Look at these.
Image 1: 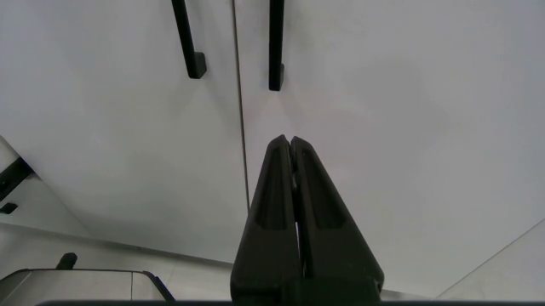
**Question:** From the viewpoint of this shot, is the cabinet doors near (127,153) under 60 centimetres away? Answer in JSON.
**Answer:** {"value": true}

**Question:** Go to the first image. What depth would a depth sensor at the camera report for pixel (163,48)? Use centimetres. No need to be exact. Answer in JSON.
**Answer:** {"value_cm": 27}

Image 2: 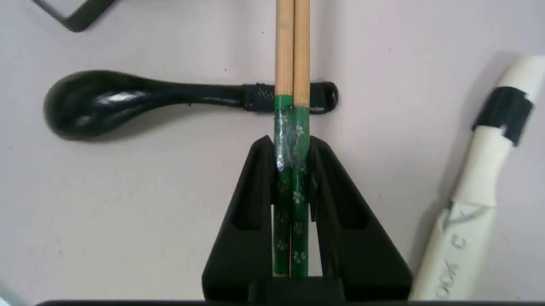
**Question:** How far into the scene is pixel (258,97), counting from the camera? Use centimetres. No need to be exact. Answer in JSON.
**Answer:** {"value_cm": 16}

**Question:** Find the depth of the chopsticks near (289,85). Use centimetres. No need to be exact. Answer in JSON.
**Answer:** {"value_cm": 11}

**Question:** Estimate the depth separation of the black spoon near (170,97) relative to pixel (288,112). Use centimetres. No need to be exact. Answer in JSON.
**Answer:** {"value_cm": 4}

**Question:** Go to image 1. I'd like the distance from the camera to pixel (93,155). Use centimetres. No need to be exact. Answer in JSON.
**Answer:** {"value_cm": 42}

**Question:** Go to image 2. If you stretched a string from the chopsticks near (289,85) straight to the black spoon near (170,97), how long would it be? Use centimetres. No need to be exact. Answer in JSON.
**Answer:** {"value_cm": 7}

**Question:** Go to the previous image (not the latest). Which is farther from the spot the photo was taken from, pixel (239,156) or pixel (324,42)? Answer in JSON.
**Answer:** {"value": "pixel (239,156)"}

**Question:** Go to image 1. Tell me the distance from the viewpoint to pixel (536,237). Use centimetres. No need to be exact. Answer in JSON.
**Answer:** {"value_cm": 38}

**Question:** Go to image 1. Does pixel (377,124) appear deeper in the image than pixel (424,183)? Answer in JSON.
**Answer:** {"value": false}

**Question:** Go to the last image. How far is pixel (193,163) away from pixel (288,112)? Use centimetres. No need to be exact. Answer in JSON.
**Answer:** {"value_cm": 8}

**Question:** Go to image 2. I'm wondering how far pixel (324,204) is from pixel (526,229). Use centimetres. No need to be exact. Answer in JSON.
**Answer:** {"value_cm": 16}

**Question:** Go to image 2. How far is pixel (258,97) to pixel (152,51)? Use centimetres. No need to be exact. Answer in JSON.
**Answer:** {"value_cm": 8}

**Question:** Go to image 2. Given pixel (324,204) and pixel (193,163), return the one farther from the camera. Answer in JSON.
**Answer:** {"value": "pixel (193,163)"}

